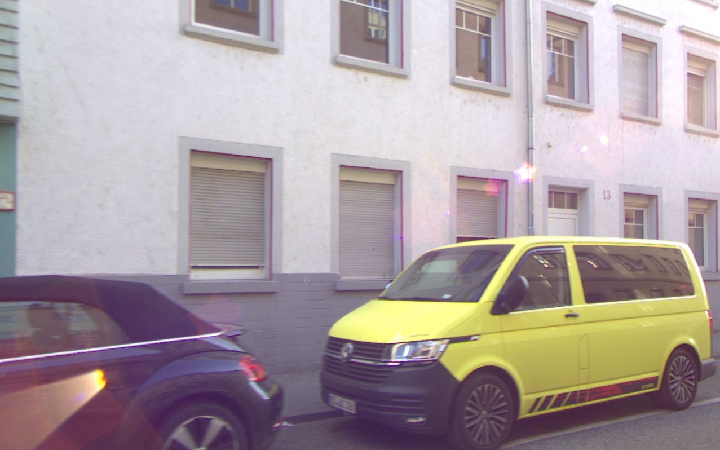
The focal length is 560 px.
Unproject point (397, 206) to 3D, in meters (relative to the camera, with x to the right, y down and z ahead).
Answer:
(0.58, -0.27, 8.74)

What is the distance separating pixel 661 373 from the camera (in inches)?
240

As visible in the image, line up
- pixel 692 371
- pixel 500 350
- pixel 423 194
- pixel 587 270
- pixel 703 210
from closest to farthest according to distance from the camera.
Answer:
pixel 500 350 → pixel 587 270 → pixel 692 371 → pixel 423 194 → pixel 703 210

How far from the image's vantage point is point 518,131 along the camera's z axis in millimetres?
10081

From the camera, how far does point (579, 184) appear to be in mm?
10890

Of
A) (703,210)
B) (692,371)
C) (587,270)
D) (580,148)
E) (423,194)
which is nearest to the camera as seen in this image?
(587,270)

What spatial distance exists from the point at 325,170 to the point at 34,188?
3.68 metres

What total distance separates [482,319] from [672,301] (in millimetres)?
2926

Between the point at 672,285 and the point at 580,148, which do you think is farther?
the point at 580,148

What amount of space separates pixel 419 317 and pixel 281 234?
11.1ft

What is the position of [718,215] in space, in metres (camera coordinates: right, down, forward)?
(8.39, -0.22, 13.20)

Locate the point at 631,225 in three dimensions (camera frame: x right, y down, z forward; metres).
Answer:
(6.00, 0.03, 12.45)

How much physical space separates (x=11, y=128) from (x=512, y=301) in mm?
5499

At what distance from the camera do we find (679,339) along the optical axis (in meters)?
6.52

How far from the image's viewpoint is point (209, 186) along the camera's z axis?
7363 mm

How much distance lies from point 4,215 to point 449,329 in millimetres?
4872

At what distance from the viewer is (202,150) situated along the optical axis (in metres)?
7.21

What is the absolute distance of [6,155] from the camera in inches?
235

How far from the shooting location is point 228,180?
751 cm

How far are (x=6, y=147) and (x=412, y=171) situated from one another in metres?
5.48

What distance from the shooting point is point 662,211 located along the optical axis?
1215 cm

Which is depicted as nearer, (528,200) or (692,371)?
(692,371)

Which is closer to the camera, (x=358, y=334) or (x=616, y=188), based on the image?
(x=358, y=334)
